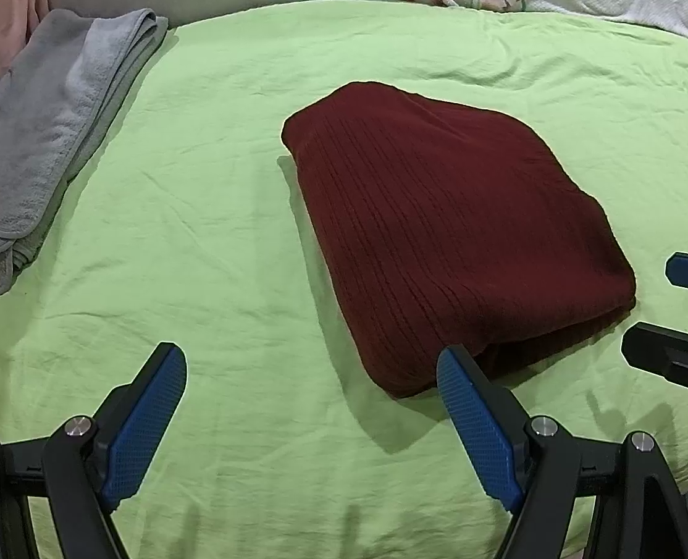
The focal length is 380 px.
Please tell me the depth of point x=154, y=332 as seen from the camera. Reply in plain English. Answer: 25.7 cm from the camera.
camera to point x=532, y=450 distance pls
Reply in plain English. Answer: Its depth is about 7.3 cm.
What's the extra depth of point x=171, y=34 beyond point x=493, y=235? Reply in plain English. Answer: My estimate is 26.1 cm.
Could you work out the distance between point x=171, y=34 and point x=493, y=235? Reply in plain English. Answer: Around 58.1 cm.
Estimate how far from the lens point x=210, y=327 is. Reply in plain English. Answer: Approximately 26.1 cm.
